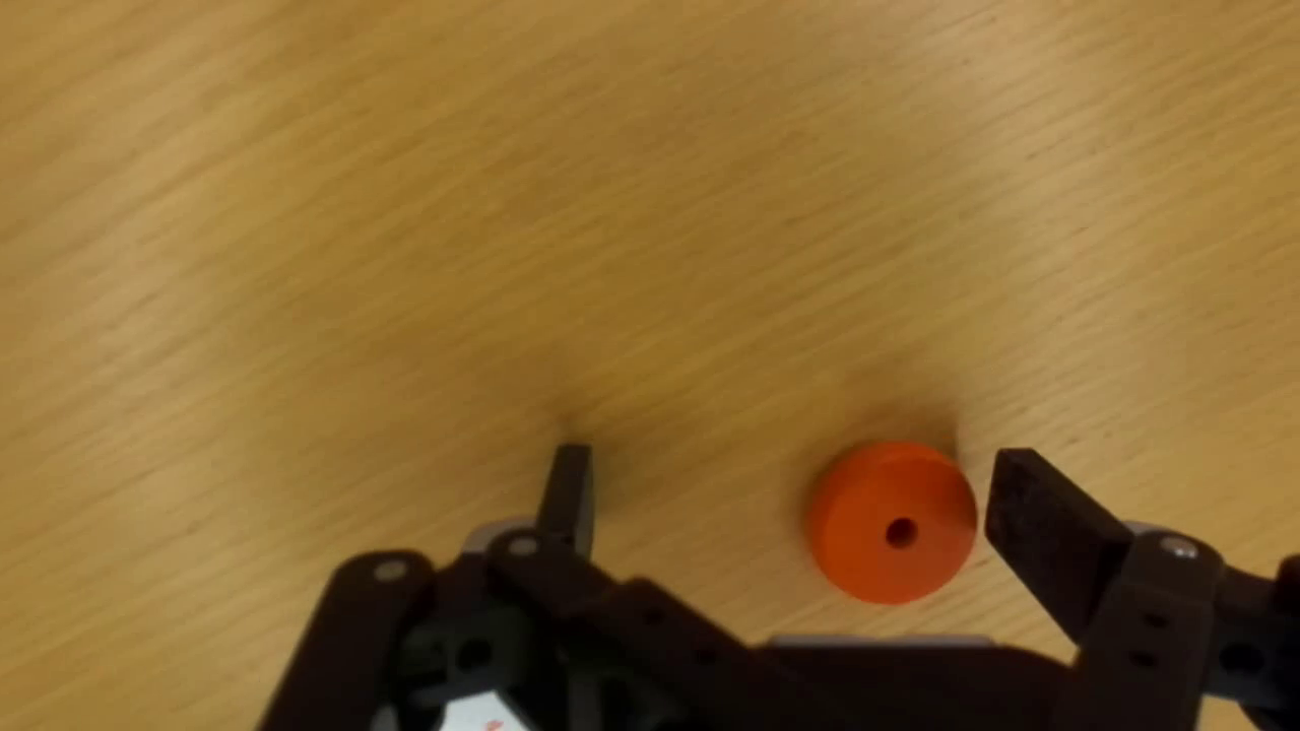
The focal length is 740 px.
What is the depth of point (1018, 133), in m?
0.153
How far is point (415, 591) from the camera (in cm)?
10.3
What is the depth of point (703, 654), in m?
0.085
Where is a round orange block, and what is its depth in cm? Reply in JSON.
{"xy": [896, 514], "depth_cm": 16.3}
